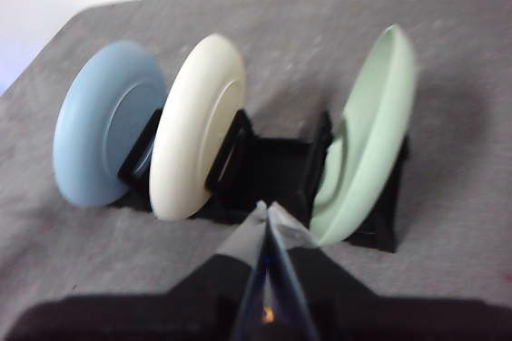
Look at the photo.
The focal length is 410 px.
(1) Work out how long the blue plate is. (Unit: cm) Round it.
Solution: 18 cm
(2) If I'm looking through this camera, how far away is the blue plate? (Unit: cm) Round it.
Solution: 43 cm
